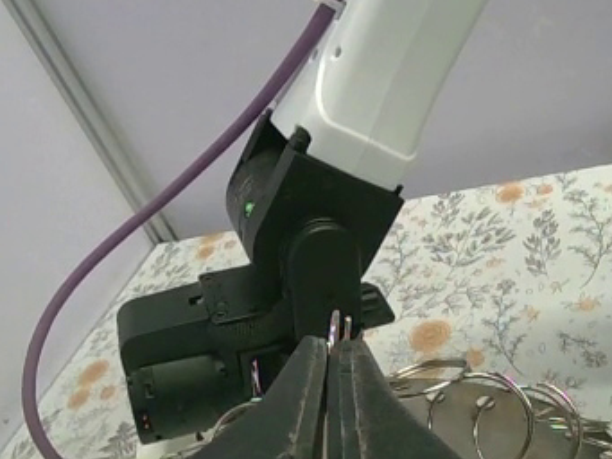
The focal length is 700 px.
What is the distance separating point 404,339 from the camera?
0.636 meters

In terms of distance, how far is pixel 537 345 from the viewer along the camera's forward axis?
0.564 m

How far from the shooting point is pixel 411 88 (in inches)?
11.65

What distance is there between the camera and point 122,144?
0.998 metres

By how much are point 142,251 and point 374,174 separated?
2.568 feet

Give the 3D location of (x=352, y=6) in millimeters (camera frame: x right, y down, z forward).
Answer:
(20, -91, 290)

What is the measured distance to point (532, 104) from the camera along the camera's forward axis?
790 millimetres

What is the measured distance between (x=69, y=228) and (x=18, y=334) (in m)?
0.158

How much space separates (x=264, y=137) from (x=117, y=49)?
65.0 cm

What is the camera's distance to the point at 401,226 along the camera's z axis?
80.0 centimetres

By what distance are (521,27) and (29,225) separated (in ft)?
2.022

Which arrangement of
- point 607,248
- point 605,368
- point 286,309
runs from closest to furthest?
point 286,309 → point 605,368 → point 607,248

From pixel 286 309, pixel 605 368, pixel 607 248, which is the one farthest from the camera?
pixel 607 248

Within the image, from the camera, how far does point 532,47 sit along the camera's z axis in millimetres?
754

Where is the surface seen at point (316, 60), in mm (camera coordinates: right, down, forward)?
(5, -72, 300)

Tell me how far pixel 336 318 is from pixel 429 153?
1.937 ft

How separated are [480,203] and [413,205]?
0.085 m

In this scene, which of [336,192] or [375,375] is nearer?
[375,375]

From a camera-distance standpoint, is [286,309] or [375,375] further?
[286,309]

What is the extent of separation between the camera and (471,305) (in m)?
0.637

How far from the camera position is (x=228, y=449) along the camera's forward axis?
8.5 centimetres

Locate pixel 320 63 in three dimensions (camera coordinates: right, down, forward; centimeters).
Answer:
(0.6, -6.9, 29.6)

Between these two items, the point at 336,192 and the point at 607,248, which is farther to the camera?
the point at 607,248
